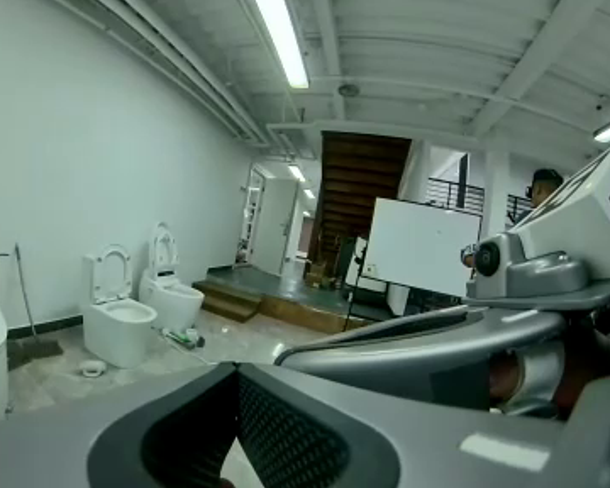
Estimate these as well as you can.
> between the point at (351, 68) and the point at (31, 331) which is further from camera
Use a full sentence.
Of the point at (351, 68) and the point at (31, 331), the one sitting further away is the point at (351, 68).
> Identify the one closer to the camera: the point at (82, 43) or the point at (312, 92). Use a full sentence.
Between the point at (82, 43) and the point at (312, 92), the one that comes first in depth is the point at (82, 43).
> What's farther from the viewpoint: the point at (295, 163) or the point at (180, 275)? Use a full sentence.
Of the point at (295, 163) and the point at (180, 275), the one sitting further away is the point at (295, 163).
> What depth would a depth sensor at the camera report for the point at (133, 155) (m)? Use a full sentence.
The distance from the camera to the point at (133, 155) is 1.90 metres.
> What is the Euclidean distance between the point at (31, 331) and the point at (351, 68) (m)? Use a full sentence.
In the real scene, the point at (31, 331) and the point at (351, 68) are separated by 3.68 metres, point to point.
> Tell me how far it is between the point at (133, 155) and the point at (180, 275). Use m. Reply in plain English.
Straight-line distance, the point at (133, 155) to the point at (180, 275): 1.68 metres.
